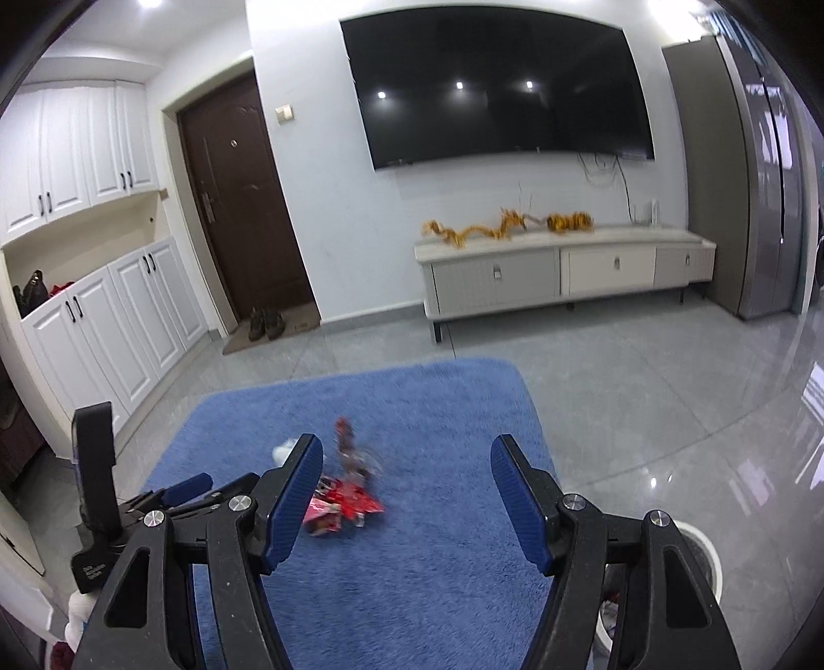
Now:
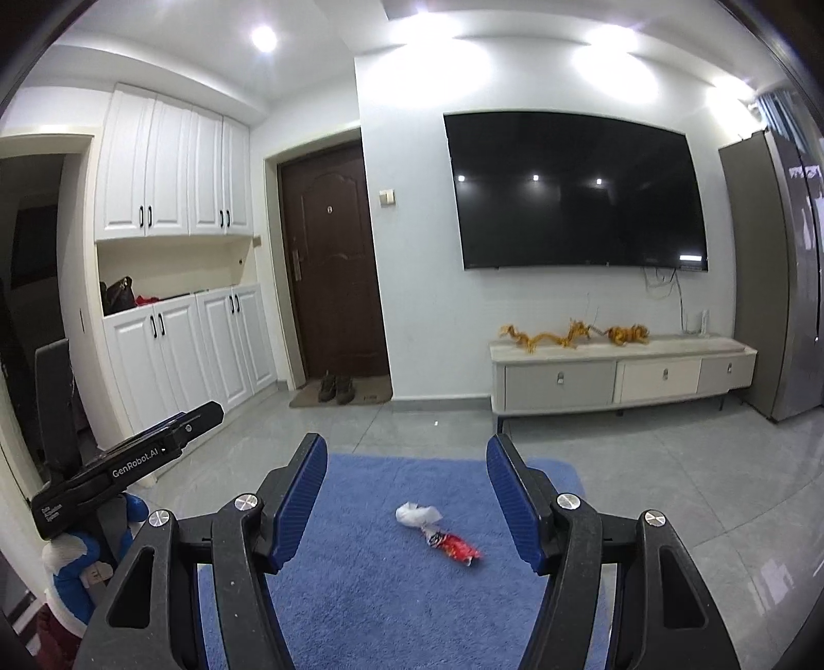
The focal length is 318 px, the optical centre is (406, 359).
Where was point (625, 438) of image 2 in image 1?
[580, 333]
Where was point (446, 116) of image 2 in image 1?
[342, 22]
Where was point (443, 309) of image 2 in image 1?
[358, 217]
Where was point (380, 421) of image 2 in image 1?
[312, 348]
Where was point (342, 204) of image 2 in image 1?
[247, 135]
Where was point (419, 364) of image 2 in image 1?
[343, 280]
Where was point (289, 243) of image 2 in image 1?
[197, 187]
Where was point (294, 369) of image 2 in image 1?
[223, 315]
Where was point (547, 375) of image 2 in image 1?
[482, 270]
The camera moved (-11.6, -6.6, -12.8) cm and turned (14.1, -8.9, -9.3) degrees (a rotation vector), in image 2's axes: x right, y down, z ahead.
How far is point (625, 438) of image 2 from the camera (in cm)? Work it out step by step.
Match in image 1: (580, 333)
Lens distortion: too large to triangulate
Depth ≈ 128.1 cm
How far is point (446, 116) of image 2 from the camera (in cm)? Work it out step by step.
Match in image 1: (342, 22)
Lens distortion: too large to triangulate
Depth ≈ 133.5 cm
